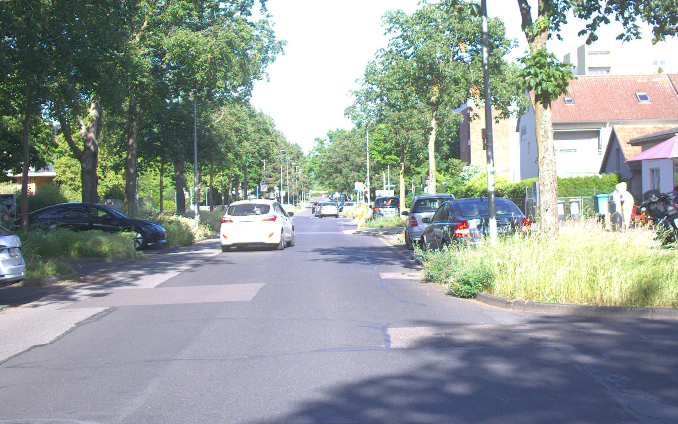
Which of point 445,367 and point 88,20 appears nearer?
point 445,367

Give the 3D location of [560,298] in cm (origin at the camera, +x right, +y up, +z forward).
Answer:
(290, -117, 1567)

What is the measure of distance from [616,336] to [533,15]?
8.10 m

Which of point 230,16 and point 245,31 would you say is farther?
point 230,16

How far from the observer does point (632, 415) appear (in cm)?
806

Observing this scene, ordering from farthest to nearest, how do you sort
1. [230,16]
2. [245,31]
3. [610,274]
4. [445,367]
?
[230,16] > [245,31] > [610,274] > [445,367]

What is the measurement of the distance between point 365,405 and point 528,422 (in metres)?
1.29

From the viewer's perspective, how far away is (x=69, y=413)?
8570 millimetres

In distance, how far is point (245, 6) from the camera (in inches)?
1840

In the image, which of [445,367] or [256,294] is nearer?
[445,367]

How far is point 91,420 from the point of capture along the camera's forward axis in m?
8.22

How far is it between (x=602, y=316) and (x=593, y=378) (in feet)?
16.9

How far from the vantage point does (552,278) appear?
52.6 ft

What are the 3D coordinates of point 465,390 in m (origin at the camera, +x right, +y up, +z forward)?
(0.97, -1.36, 9.11)

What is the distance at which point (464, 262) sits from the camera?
2106 centimetres

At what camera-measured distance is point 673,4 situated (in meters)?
16.5

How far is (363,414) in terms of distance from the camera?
26.7ft

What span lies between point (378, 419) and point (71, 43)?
70.0 feet

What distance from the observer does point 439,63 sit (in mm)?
38690

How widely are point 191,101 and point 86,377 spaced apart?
157 ft

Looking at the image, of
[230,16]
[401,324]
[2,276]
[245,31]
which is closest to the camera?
[401,324]

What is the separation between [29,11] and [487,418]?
18.4 metres

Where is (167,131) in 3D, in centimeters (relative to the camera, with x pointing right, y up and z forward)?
(-819, 367, 5871)
